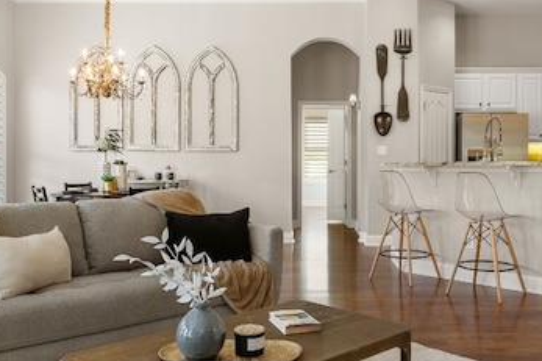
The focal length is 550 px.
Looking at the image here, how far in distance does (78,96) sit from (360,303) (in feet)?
15.5

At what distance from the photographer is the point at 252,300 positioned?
308 cm

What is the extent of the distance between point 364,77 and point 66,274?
16.4 ft

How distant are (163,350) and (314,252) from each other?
4635mm

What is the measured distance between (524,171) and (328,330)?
9.83 feet

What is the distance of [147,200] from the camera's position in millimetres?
3500

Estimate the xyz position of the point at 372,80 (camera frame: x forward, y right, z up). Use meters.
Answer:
(6.86, 1.28, 1.26)

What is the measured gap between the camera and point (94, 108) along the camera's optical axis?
704 cm

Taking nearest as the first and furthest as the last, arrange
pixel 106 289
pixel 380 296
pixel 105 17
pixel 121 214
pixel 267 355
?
pixel 267 355, pixel 106 289, pixel 121 214, pixel 380 296, pixel 105 17

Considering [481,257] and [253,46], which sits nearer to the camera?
[481,257]

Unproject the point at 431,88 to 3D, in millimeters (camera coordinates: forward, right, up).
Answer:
(7051, 2079, 1195)

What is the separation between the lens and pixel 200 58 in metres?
7.02

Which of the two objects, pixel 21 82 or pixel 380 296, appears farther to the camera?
pixel 21 82

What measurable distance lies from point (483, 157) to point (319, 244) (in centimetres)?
241

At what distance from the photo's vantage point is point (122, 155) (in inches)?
276

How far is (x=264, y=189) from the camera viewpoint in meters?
7.11

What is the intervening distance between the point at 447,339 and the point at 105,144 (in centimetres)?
394

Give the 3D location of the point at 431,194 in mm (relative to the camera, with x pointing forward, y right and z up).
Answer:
(5152, 1513, -130)

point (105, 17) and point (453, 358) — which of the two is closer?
point (453, 358)

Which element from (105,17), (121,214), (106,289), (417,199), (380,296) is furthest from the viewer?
(105,17)

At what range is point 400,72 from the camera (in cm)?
681

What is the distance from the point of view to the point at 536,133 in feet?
25.5

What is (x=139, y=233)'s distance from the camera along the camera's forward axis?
327cm
